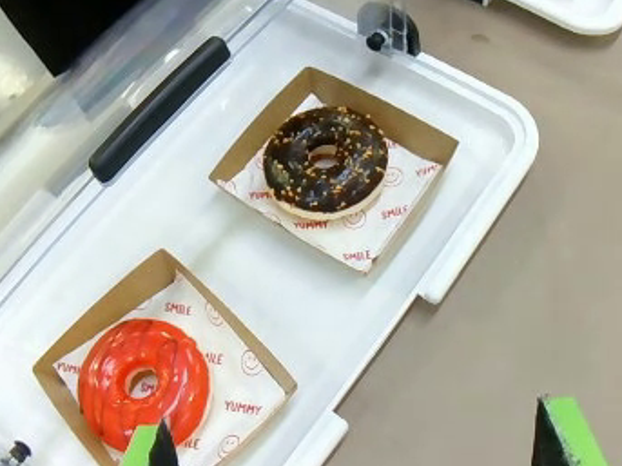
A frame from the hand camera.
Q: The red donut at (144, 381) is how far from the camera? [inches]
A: 16.8 inches
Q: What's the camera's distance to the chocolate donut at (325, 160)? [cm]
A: 48.4 centimetres
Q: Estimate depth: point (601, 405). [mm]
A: 415 millimetres
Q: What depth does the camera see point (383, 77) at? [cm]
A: 54.0 centimetres
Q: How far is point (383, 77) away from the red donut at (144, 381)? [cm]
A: 31.1 centimetres
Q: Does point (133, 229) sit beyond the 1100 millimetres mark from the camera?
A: no
